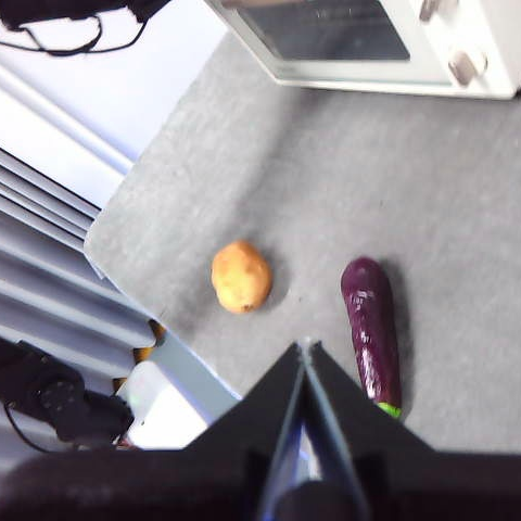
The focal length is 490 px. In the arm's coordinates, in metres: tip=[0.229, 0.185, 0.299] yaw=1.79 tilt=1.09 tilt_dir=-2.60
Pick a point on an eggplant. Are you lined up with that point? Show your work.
Eggplant: pixel (371, 331)
Spot straight below the gripper: (520, 512)
Offset right in the picture ≈ -0.082 m
Offset up in the picture ≈ 0.140 m
Picture right, in the arm's axes = (cos(yaw), sin(yaw)) = (cos(1.79), sin(1.79)) = (-0.217, 0.976)
Picture up, in the arm's axes = (-sin(yaw), cos(yaw)) = (-0.976, -0.217)
Move = offset right × picture right + offset up × picture up = -0.082 × (-0.217, 0.976) + 0.140 × (-0.976, -0.217) = (-0.119, -0.110) m
New position = tip + move = (0.229, 0.185) + (-0.119, -0.110) = (0.110, 0.075) m
Length of the move = √((-0.119)² + (-0.110)²) = 0.162 m
Lined up (within 0.02 m)? 0.162 ≥ 0.02, so no
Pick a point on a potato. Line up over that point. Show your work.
Potato: pixel (241, 276)
Spot straight below the gripper: (520, 512)
Offset right in the picture ≈ -0.220 m
Offset up in the picture ≈ 0.234 m
Picture right, in the arm's axes = (cos(yaw), sin(yaw)) = (cos(1.79), sin(1.79)) = (-0.217, 0.976)
Picture up, in the arm's axes = (-sin(yaw), cos(yaw)) = (-0.976, -0.217)
Move = offset right × picture right + offset up × picture up = -0.220 × (-0.217, 0.976) + 0.234 × (-0.976, -0.217) = (-0.181, -0.265) m
New position = tip + move = (0.229, 0.185) + (-0.181, -0.265) = (0.048, -0.080) m
Length of the move = √((-0.181)² + (-0.265)²) = 0.321 m
Lined up before moving (within 0.02 m)? 0.321 ≥ 0.02, so no
